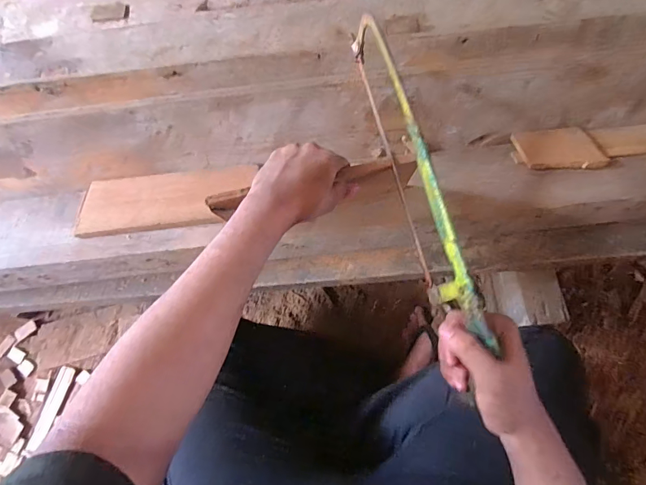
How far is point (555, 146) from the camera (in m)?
0.583
